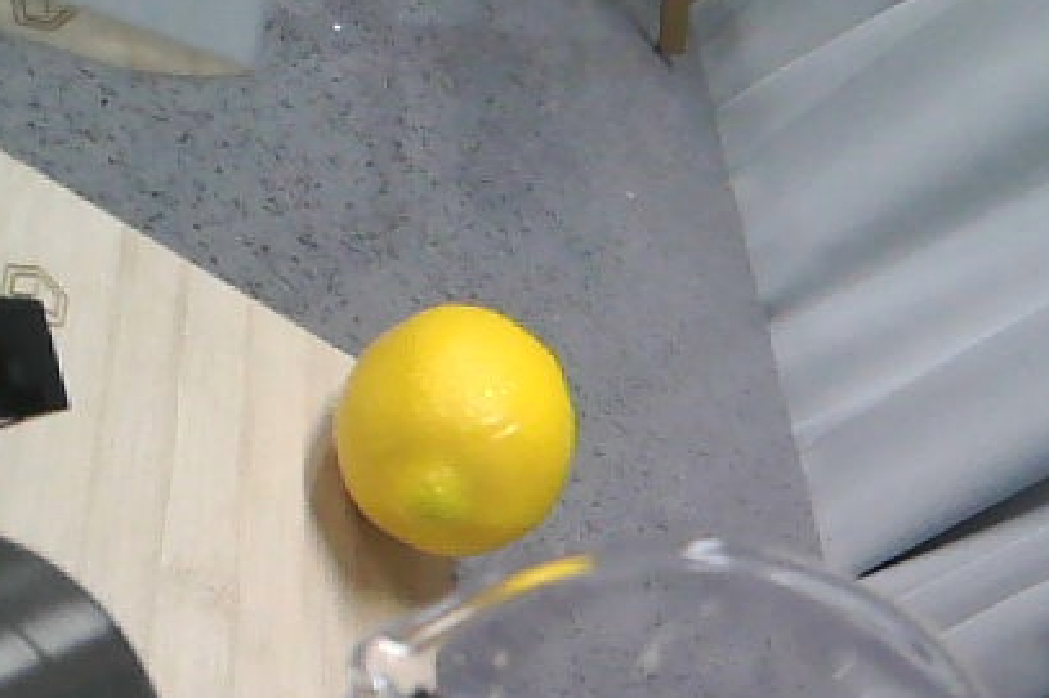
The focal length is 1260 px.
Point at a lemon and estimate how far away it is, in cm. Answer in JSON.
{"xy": [457, 415], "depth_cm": 32.2}
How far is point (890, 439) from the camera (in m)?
0.701
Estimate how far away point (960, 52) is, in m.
0.754
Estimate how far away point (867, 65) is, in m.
0.793
